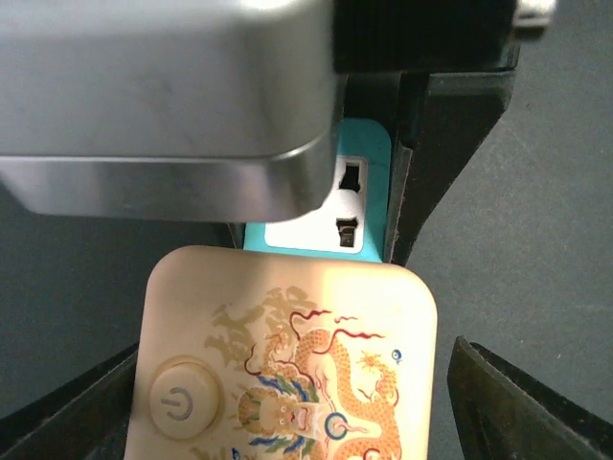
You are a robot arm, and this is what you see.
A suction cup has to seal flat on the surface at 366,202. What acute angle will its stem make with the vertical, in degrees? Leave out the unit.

9

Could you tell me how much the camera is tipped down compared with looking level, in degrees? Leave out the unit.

83

